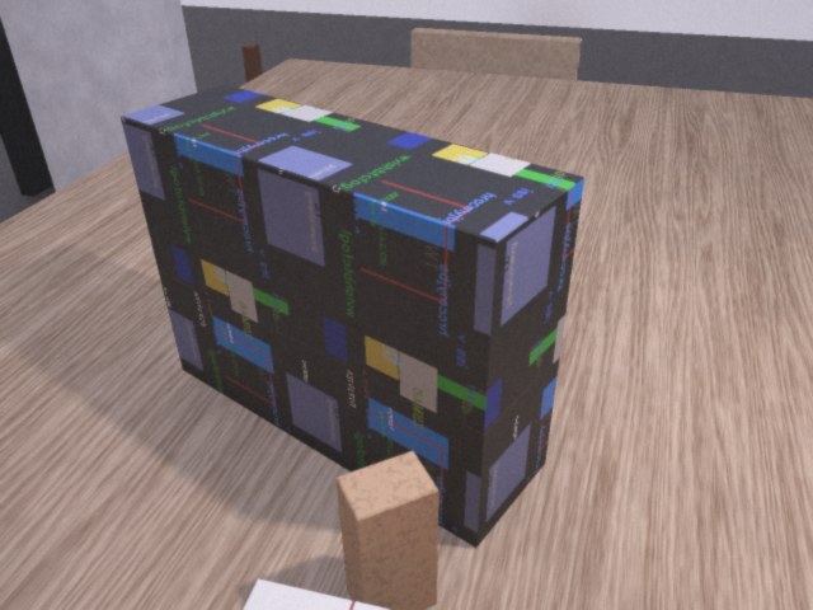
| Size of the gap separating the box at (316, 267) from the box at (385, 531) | 2.6 centimetres |
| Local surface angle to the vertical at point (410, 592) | 0° |
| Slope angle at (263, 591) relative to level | 0° |
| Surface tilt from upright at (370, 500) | 90° |
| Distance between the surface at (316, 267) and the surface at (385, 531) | 12.7 centimetres |
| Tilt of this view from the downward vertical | 56° |
